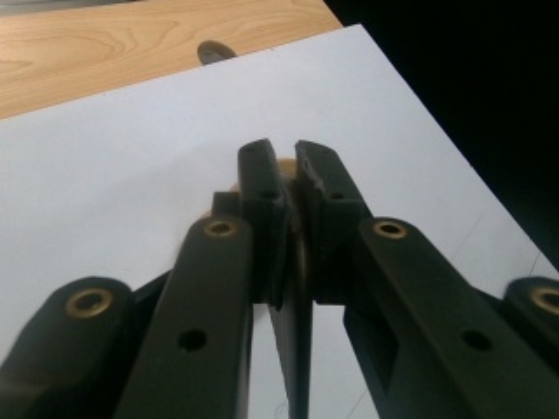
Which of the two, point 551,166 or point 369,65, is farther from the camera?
point 551,166

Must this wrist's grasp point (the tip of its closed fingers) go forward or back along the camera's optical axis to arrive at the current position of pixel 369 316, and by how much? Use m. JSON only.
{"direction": "back", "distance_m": 0.028}

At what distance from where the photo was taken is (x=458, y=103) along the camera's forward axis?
91.7 centimetres

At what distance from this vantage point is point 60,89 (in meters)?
0.281

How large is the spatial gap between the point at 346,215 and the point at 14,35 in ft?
1.062

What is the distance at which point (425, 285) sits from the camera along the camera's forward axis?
0.066 m

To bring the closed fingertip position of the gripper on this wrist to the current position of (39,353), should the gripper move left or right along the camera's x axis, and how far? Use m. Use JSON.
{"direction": "left", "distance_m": 0.032}

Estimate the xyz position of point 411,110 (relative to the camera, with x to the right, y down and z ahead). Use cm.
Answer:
(17.1, -12.8, 50.2)

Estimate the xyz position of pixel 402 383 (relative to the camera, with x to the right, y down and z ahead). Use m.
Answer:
(0.020, 0.029, 0.064)

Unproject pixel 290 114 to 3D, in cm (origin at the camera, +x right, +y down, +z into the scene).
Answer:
(1.1, -9.4, 37.7)

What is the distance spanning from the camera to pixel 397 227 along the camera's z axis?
0.083 meters

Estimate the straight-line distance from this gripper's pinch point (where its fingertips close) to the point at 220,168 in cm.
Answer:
20.5

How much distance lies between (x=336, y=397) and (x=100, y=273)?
18.5 cm

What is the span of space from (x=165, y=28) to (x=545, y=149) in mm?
847

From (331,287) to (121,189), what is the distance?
0.673 feet

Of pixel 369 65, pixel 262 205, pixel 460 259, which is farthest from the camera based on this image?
pixel 369 65

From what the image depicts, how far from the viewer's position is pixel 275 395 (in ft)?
0.826

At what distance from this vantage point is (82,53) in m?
0.305

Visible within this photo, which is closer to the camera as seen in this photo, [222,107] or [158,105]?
[158,105]

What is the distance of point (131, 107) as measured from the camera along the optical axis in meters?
0.285

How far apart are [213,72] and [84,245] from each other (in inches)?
7.83

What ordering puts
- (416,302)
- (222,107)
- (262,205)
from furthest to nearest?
(222,107), (262,205), (416,302)

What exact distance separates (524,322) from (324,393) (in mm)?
238

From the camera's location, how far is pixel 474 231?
460mm

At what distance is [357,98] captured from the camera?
44.9 cm

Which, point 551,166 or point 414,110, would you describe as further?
point 551,166

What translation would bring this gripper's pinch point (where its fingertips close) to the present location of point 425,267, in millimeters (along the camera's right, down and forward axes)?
(28, 15, -37)
